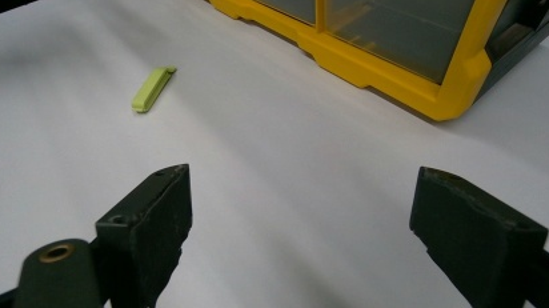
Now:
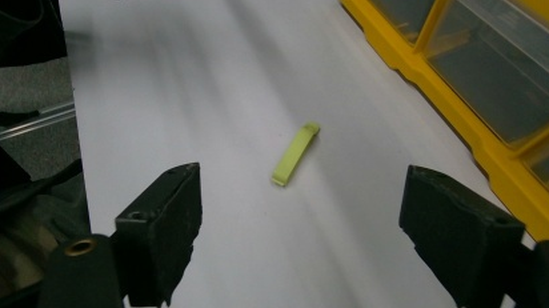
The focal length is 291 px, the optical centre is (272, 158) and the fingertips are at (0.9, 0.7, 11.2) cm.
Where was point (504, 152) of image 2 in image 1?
[313, 31]
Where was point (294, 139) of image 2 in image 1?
[149, 77]
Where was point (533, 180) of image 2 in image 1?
[341, 42]
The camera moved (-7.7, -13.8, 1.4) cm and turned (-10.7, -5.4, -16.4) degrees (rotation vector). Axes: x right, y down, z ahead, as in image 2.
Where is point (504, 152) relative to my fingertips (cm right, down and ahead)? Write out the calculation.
Match in image 1: (313, 31)
Lens distortion: small
Without the rotation = (313, 31) rotated by (10.7, 5.4, 16.4) degrees = (394, -20)
Shift in y = -20 − 152 = -172 px
Pixels from centre = -20 − 158 = -178 px
Depth = (focal length × move down − pixels from centre × move ahead) ÷ shift = (291 × (-13.8) − (-178) × 1.4) ÷ (-172) = (-4015.8 − (-249.2)) ÷ (-172) = -3766.6 ÷ (-172) = 21.9 cm
Right of the camera = (x − centre x) × depth ÷ focal length = (504 − 272) × 21.9 ÷ 291 = 17.5 cm
Down from the camera = (y − centre y) × depth ÷ focal length = (152 − 158) × 21.9 ÷ 291 = -0.5 cm
From the fingertips = (right, down, depth) − fingertips = (17.5, -0.5, 21.9) − (0.9, 0.7, 11.2) = (16.6, -1.2, 10.7) cm
Between the fingers? no
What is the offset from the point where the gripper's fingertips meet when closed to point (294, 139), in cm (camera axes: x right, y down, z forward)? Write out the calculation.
Match in image 1: (149, 77)
Lens distortion: small
Without the rotation = (149, 77) rotated by (10.7, 5.4, 16.4) degrees = (208, -11)
Shift in y = -11 − 139 = -150 px
Pixels from centre = -11 − 158 = -169 px
Depth = (focal length × move down − pixels from centre × move ahead) ÷ shift = (291 × (-13.8) − (-169) × 1.4) ÷ (-150) = (-4015.8 − (-236.6)) ÷ (-150) = -3779.2 ÷ (-150) = 25.2 cm
Right of the camera = (x − centre x) × depth ÷ focal length = (294 − 272) × 25.2 ÷ 291 = 1.9 cm
Down from the camera = (y − centre y) × depth ÷ focal length = (139 − 158) × 25.2 ÷ 291 = -1.6 cm
From the fingertips = (right, down, depth) − fingertips = (1.9, -1.6, 25.2) − (0.9, 0.7, 11.2) = (1.0, -2.3, 14.0) cm
Between the fingers? no
